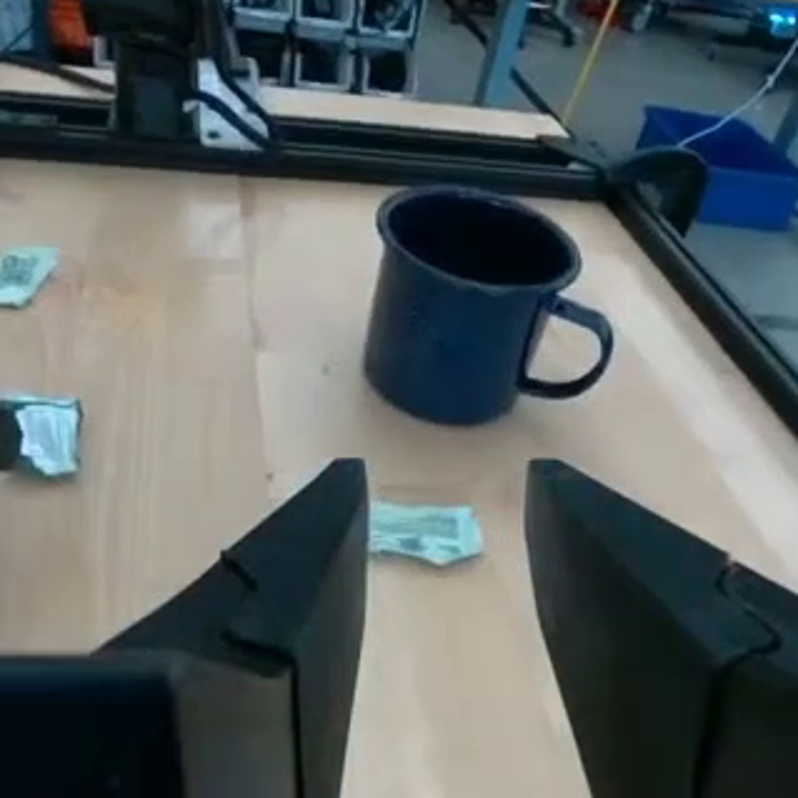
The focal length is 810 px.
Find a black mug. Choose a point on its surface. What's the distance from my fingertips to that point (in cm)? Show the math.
Where the fingertips would meet: pixel (441, 490), depth ≈ 10.9 cm
Black mug: pixel (479, 258), depth ≈ 44.6 cm
Forward = object depth - fingertip depth = 44.6 - 10.9 = 33.7 cm
Right of the fingertips ≈ 5.3 cm
Down from the fingertips ≈ -7.0 cm
Distance = sqrt(forward^2 + right^2 + down^2) = sqrt(33.7^2 + 5.3^2 + (-7.0)^2) = 34.8 cm
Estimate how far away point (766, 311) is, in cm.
222.8
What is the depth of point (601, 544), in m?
0.08
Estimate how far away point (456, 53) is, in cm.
329.0
